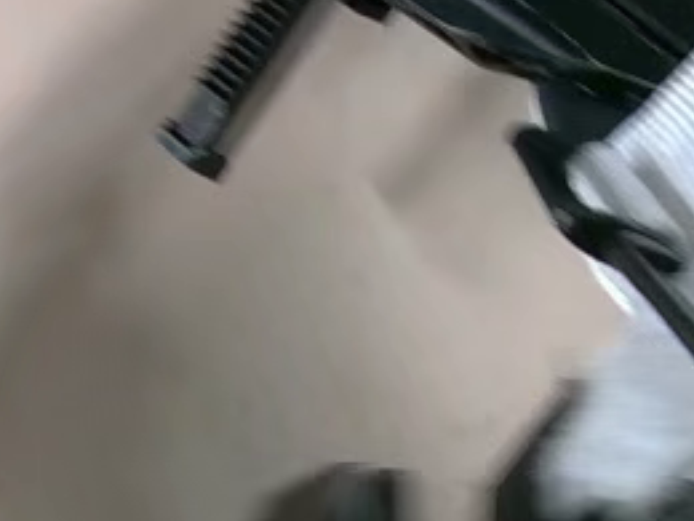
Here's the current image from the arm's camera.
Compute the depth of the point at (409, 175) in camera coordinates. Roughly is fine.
23 cm
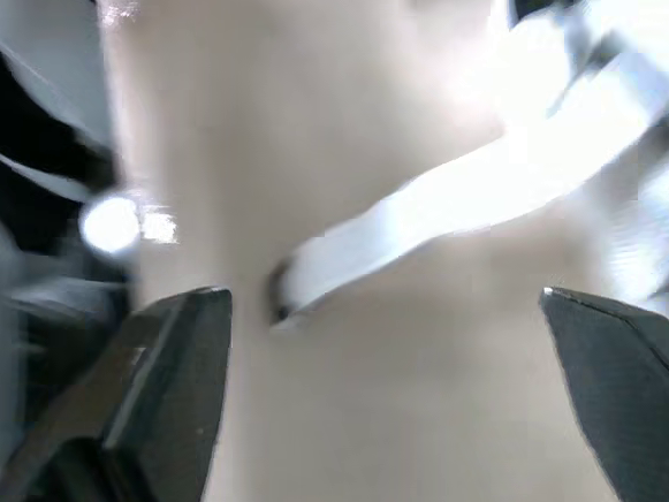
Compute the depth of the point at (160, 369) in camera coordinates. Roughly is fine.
6 cm
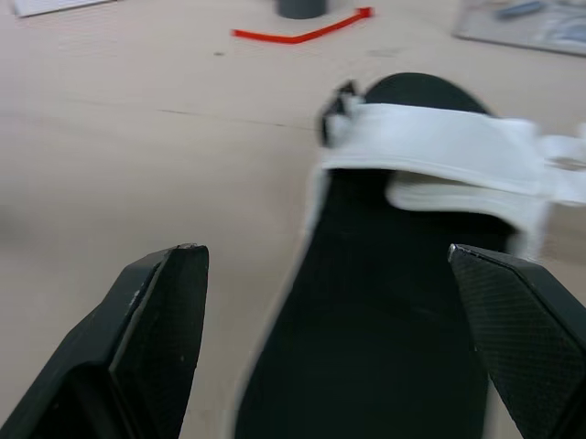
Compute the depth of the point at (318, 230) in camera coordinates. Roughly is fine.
16 cm
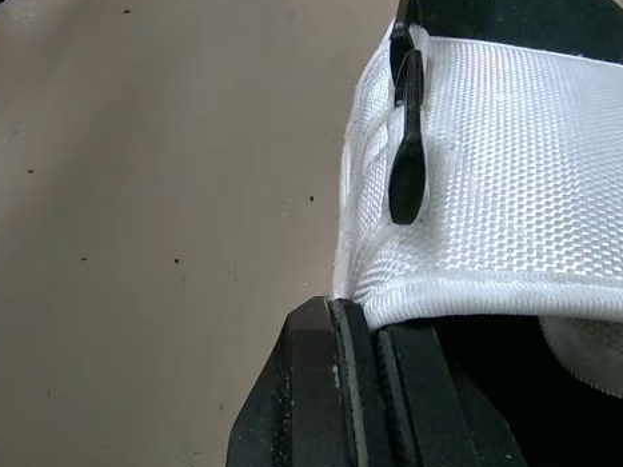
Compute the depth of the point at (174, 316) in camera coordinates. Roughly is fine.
12 cm
